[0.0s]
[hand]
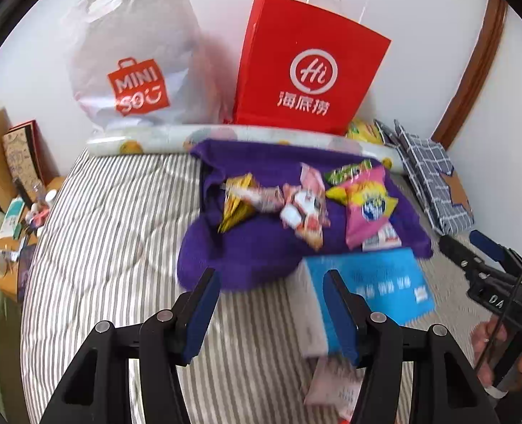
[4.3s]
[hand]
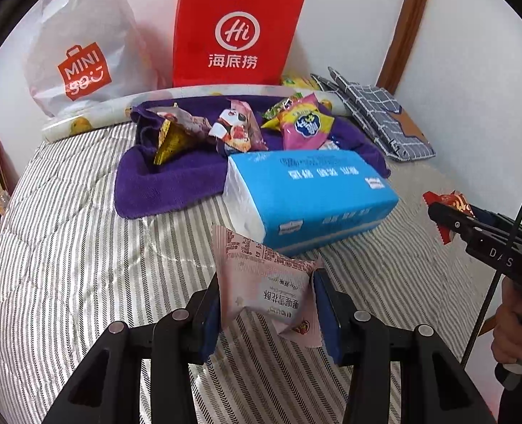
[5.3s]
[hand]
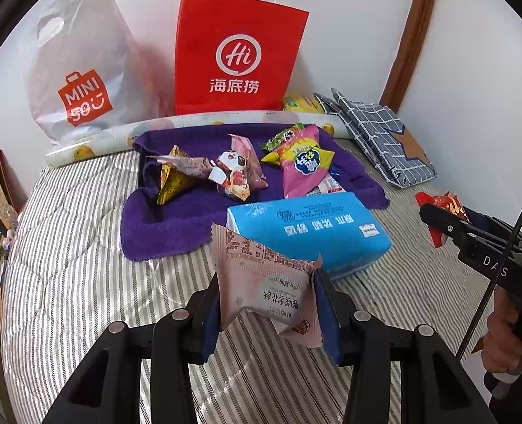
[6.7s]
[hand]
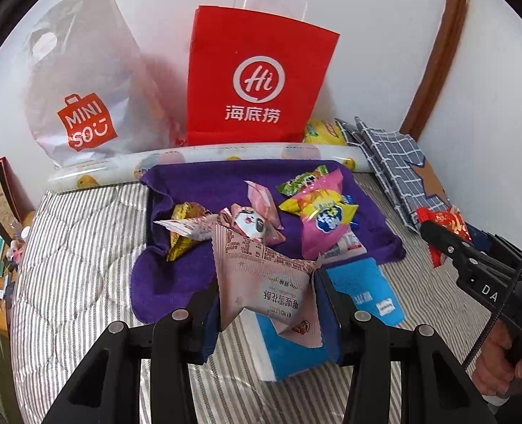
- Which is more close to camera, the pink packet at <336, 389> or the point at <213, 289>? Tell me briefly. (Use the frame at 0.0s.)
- The point at <213, 289>, by the look of it.
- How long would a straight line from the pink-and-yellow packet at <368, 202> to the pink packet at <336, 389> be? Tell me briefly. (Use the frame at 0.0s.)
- About 22.3 centimetres apart.
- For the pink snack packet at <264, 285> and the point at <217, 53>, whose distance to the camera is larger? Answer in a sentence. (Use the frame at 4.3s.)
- That's the point at <217, 53>.
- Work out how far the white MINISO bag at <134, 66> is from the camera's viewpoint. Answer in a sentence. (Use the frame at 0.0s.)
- Its depth is about 22.0 centimetres.
